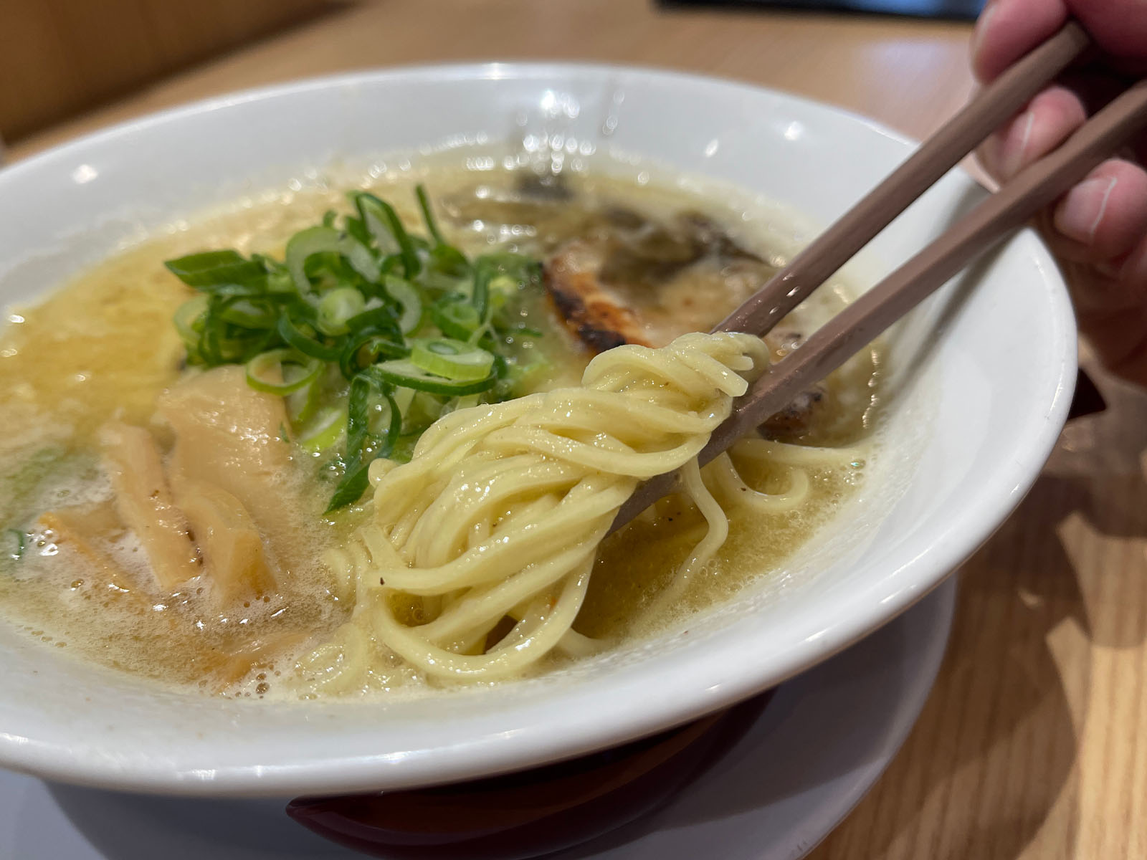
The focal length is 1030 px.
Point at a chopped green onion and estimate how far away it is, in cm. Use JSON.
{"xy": [359, 330], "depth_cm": 19.7}
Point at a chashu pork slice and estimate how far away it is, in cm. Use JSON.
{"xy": [664, 305], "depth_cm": 21.5}
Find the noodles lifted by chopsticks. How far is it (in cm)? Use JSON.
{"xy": [527, 512], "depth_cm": 14.4}
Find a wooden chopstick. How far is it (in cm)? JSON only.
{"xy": [906, 183], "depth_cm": 18.0}
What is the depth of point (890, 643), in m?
0.163
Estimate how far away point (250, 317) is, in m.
0.202
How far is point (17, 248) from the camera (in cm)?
22.9
